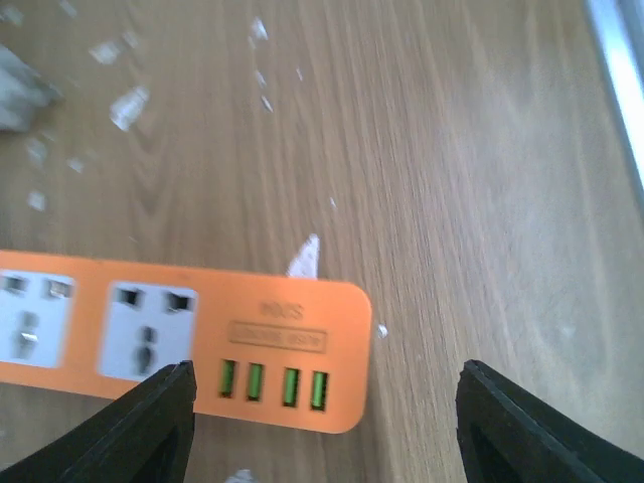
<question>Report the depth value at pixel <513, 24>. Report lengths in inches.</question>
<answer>Along the camera's viewing axis, pixel <513, 24> is 6.6 in out.</answer>
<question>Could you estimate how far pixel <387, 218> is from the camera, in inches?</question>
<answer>Seen from the camera, pixel <387, 218> lies at a depth of 6.4 in.</answer>
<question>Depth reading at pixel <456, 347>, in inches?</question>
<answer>Pixel <456, 347> is at a depth of 6.0 in.</answer>
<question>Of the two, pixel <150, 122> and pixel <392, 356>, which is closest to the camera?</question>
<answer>Between pixel <150, 122> and pixel <392, 356>, the one closer to the camera is pixel <392, 356>.</answer>
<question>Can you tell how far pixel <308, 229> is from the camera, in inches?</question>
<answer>Along the camera's viewing axis, pixel <308, 229> is 6.6 in out.</answer>
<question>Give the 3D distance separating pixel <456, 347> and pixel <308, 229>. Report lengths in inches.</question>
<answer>A straight line from pixel <456, 347> to pixel <308, 229> would be 3.0 in long.</answer>
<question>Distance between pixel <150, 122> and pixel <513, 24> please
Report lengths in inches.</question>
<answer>The straight-line distance between pixel <150, 122> and pixel <513, 24> is 6.7 in.</answer>
